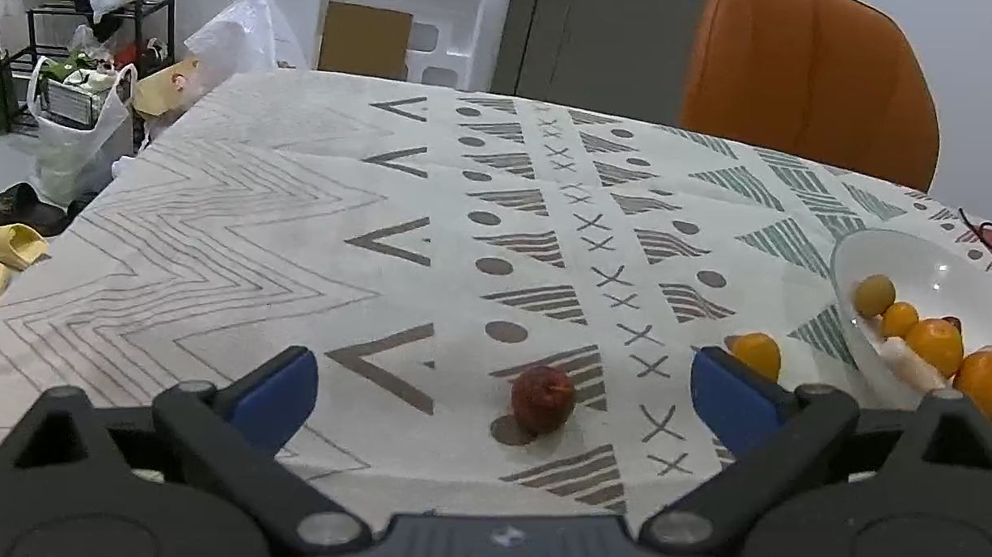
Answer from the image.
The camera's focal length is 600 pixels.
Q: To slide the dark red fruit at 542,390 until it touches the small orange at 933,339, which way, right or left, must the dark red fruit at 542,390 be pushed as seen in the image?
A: right
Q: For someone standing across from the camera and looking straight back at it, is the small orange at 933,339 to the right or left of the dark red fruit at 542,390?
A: left
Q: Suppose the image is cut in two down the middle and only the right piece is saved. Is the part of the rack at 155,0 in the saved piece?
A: no
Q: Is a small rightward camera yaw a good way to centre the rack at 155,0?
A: no
